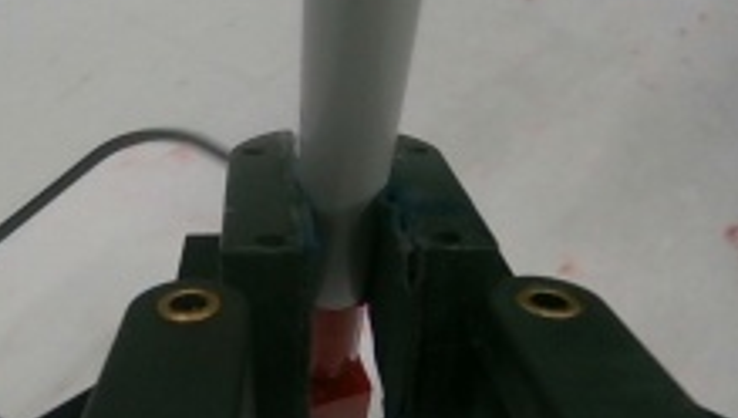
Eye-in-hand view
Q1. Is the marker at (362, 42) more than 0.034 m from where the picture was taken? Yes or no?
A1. yes

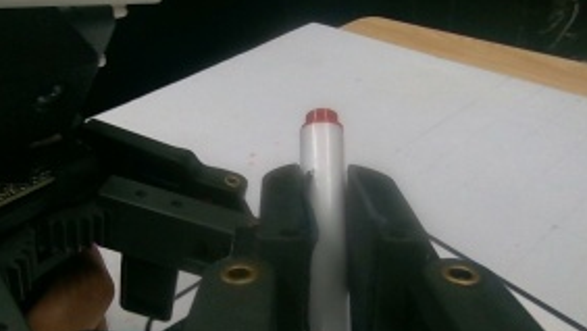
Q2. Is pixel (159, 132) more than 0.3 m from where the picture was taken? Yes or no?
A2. yes

